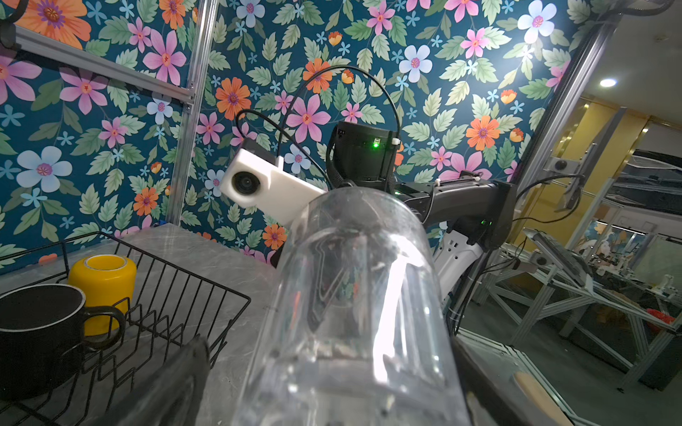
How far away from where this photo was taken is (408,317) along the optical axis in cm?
7.0

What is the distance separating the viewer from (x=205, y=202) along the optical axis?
2.782ft

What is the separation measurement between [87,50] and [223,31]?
1.193 feet

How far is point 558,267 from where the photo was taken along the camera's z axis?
61.2 cm

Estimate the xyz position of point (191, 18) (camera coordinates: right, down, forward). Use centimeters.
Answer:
(-38.1, -51.9, 67.0)

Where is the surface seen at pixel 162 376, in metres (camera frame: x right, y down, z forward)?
(-0.053, 0.048, 0.076)

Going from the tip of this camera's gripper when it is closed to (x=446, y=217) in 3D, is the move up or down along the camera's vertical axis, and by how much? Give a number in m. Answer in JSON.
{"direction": "up", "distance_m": 0.049}

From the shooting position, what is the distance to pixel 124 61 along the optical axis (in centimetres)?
54.6

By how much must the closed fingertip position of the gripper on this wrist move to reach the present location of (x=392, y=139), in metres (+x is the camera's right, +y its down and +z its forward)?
(0.074, -0.131, 0.174)

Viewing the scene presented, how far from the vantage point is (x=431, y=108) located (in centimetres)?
68.6

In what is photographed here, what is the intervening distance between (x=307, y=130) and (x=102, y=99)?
489 millimetres

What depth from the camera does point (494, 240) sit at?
419 millimetres

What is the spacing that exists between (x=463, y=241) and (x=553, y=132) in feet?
1.547

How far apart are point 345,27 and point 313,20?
3.63 inches

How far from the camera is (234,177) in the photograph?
184 millimetres

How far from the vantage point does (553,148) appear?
2.107 ft

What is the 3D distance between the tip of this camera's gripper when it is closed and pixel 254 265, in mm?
707

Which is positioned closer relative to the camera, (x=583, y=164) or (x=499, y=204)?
(x=499, y=204)

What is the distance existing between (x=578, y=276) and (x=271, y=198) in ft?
2.726

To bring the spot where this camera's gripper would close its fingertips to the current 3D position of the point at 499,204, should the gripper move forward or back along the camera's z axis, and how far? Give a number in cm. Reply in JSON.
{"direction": "forward", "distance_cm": 30.0}

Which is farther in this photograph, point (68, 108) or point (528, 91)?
point (528, 91)

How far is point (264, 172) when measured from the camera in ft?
0.609

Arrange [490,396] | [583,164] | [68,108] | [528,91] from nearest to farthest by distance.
[490,396]
[68,108]
[583,164]
[528,91]

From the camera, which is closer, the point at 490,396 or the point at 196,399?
the point at 490,396

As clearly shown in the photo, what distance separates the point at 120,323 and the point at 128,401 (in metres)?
0.367

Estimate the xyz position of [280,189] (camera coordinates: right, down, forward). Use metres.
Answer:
(-0.039, -0.020, 0.196)

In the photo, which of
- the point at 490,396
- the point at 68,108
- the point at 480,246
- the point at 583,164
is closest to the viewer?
the point at 490,396
